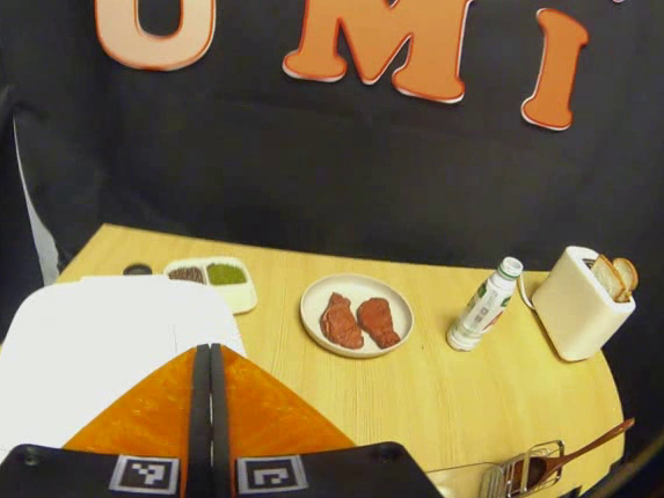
Query: does the plate located at (356, 316) sit closer to the lens than the wooden table located at (449, 403) does
Result: no
Query: Range to point (38, 170)?
Result: approx. 77.6cm
Query: Relative to the camera, is the bottle located at (483, 305) farther off than point (479, 177)?
Result: no
Query: Depth of point (294, 265) from the viewer?
Result: approx. 79.5cm
Query: What's the z-distance of point (115, 78) from the camera?
Result: approx. 62.8cm
Query: From where this photo was taken, how far away is point (117, 29)?
Result: approx. 55.7cm
Query: Not the pixel distance, the real one: how far is the plate located at (356, 316) from the wooden table located at (449, 403)?
Result: approx. 25.5cm
Query: Compute the depth of point (465, 137) in camera coordinates.
Result: approx. 70.0cm
